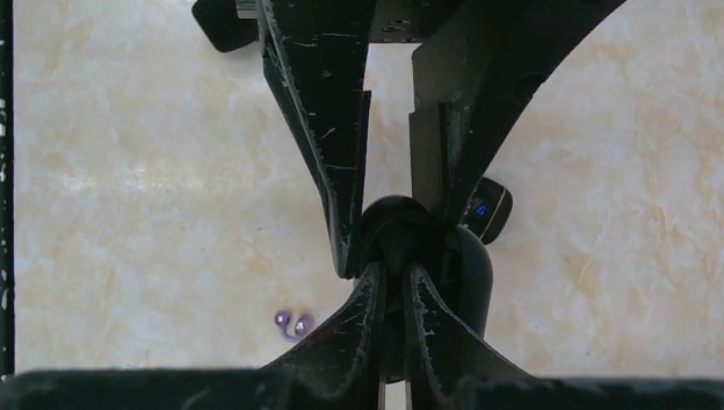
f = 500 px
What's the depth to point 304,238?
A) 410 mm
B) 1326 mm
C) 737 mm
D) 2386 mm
A
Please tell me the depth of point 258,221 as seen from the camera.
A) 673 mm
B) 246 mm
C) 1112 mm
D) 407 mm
D
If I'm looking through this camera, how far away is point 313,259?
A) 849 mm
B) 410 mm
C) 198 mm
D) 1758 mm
B
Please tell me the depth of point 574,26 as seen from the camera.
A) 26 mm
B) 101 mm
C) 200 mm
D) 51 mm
B
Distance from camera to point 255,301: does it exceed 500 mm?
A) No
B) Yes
A
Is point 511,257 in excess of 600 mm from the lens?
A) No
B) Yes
A
